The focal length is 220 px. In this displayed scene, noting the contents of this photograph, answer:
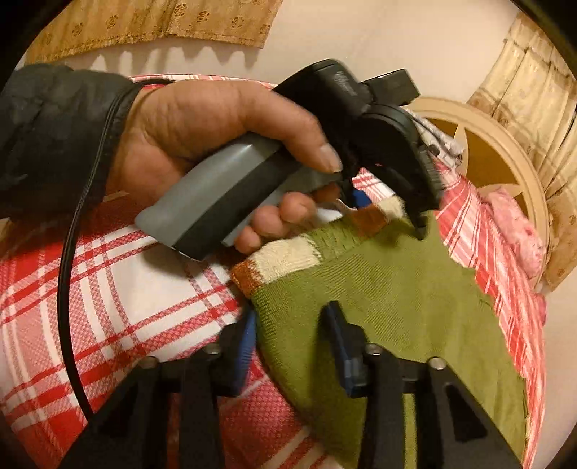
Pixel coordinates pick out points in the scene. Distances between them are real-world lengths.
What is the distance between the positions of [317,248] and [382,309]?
2.29 inches

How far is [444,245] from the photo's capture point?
0.232 metres

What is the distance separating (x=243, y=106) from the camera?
83mm

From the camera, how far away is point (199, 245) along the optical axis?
0.100 m

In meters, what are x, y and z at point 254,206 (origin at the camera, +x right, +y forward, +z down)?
(-0.019, 0.111, -0.022)

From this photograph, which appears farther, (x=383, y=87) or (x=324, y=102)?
(x=383, y=87)

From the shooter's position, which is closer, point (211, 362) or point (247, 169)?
point (211, 362)

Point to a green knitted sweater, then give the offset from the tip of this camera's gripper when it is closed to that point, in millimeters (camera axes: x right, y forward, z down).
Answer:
(396, 288), offset (75, 16, -8)

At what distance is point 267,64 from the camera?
3.754ft

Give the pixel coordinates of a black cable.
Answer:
[68,252]

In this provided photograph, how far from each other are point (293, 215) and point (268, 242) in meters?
0.022

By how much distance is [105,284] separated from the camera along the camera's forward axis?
9.1 cm

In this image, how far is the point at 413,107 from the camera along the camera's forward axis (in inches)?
48.96

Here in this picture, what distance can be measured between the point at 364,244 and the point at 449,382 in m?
0.116

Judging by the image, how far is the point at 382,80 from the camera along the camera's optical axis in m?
0.107

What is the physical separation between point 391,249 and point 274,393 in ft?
0.442

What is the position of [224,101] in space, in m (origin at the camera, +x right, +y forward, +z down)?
(-0.030, 0.079, -0.066)

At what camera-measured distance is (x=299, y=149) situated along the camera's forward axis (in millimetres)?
98

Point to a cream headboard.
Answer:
(505,144)

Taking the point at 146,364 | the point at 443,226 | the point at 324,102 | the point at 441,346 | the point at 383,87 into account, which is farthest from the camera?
the point at 443,226

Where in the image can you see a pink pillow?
(515, 224)
